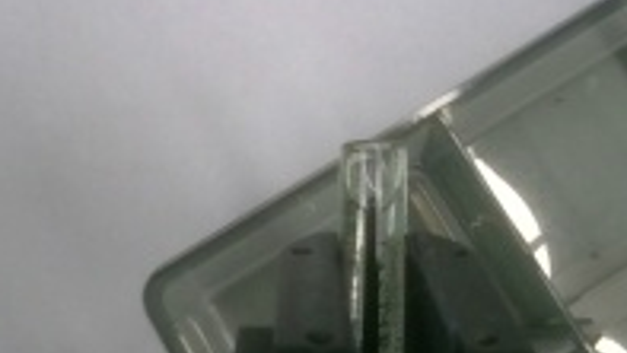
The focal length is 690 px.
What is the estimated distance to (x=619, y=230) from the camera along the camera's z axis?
6.40 inches

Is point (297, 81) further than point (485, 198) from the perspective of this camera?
Yes

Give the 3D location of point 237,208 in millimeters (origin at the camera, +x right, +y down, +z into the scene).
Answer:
(-19, 8, 172)

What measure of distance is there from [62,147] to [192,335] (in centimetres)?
5.9

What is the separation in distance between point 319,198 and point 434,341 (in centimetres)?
5.8

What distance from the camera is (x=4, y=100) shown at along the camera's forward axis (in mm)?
182

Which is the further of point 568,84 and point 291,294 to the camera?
point 568,84

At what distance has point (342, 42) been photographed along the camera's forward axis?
0.586ft

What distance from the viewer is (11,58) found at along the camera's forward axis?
184mm

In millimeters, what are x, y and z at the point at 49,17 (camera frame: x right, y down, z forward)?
(-69, -41, 185)

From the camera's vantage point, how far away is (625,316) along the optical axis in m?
0.149

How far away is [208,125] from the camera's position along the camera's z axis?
177 millimetres

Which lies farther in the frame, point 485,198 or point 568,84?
point 568,84

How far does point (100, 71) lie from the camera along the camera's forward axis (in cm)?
18.1

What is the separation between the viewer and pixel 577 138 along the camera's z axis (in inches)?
6.59

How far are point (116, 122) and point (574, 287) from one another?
0.393ft
